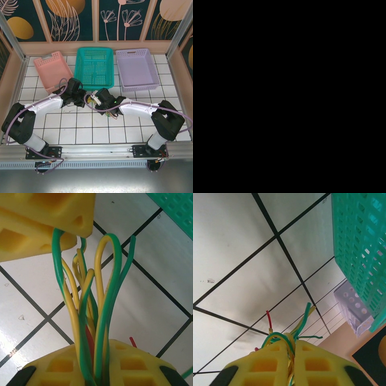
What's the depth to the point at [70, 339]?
about 148 mm
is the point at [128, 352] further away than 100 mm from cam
no
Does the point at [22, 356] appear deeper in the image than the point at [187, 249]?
no
